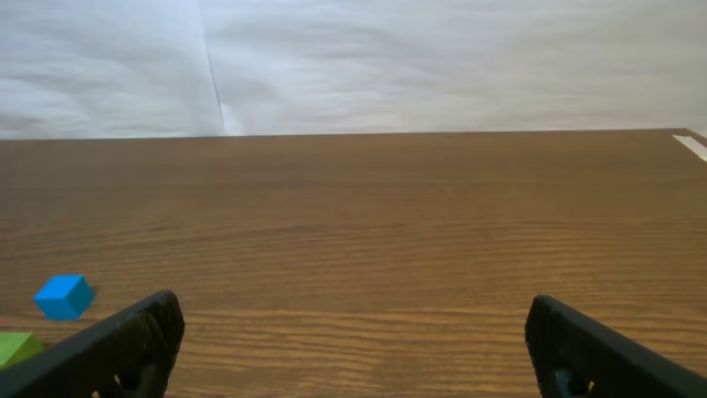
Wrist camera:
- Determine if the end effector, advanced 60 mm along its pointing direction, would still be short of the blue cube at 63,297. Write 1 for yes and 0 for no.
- 1
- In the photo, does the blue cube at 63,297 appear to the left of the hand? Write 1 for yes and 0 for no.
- 1
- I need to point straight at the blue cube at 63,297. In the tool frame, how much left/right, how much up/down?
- 244 mm to the left; 138 mm down
